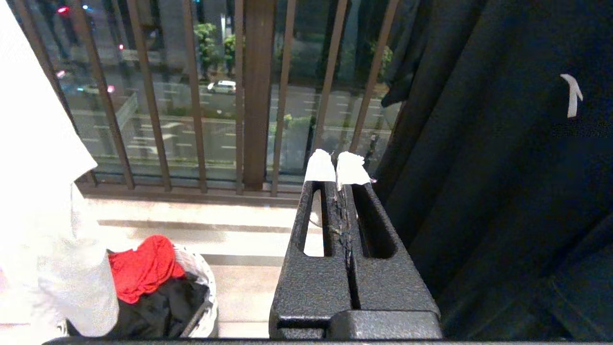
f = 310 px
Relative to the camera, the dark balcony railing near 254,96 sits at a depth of 92.5 centimetres.
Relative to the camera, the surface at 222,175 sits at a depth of 113.4 centimetres.
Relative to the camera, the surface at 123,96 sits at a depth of 93.7 centimetres.
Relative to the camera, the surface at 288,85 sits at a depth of 92.7 centimetres.
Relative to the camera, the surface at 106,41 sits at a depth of 83.0 centimetres.
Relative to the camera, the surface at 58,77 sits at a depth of 89.3 centimetres.
